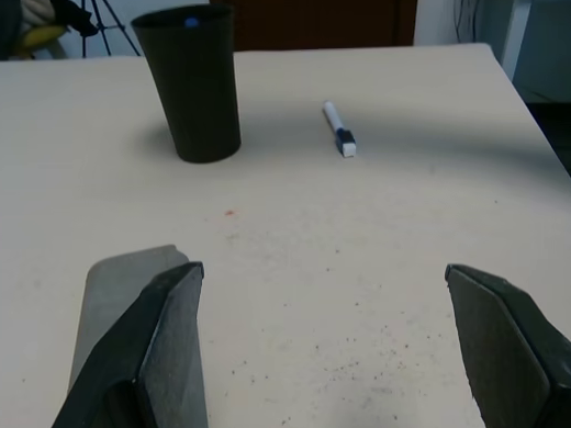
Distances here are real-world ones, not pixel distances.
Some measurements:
distance from the spot at pixel x=4, y=280 to the spot at pixel x=23, y=142?
9.3in
What's the spatial distance between the spot at pixel x=356, y=0 and the spot at pixel x=425, y=54?
51.0in
Nearer to camera: the spot at pixel x=356, y=0, or the spot at pixel x=23, y=142?
the spot at pixel x=23, y=142
Tell me how far into the scene the spot at pixel x=79, y=412 sits, measured from the camera.
2.6in
Along the camera's optical axis, how much farther is the spot at pixel x=425, y=54 than the spot at pixel x=4, y=280?
11.7in
what depth is the spot at pixel x=156, y=342 at
3.3in
From where this photo was taken, how far away is the spot at pixel x=476, y=2?
60.0in
